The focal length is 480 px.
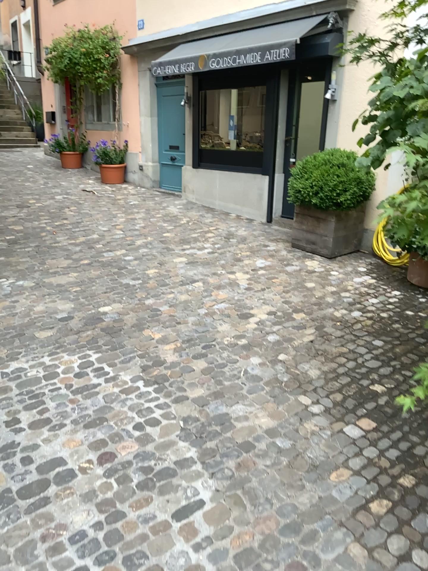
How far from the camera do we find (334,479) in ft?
7.09

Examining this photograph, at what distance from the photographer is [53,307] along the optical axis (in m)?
3.82

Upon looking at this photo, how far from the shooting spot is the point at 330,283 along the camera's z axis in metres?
4.59

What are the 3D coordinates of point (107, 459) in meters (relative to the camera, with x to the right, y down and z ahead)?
(-0.50, 0.84, 2.23)

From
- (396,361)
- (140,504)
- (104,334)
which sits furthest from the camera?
(104,334)

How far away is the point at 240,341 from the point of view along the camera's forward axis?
342 cm

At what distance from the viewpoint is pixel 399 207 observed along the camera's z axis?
111cm

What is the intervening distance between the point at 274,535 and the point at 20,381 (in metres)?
1.73

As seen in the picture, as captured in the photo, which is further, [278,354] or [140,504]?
[278,354]

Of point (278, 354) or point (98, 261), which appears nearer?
point (278, 354)

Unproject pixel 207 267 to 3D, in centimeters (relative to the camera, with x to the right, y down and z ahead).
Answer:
(-6, -12, 486)

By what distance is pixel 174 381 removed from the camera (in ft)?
9.49

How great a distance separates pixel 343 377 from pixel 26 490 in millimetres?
1905

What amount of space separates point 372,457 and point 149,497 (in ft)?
3.56

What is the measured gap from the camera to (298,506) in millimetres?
2020

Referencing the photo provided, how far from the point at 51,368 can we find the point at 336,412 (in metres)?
1.74

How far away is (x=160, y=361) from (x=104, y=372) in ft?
1.21

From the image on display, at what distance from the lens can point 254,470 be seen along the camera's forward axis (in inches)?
86.6

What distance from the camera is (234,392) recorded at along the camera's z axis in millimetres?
2807

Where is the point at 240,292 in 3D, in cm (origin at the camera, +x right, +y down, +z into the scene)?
(25, 12, 429)

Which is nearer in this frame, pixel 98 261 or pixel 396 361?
pixel 396 361

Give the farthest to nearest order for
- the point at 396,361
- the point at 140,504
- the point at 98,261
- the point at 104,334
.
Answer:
the point at 98,261
the point at 104,334
the point at 396,361
the point at 140,504

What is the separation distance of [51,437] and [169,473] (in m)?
0.64
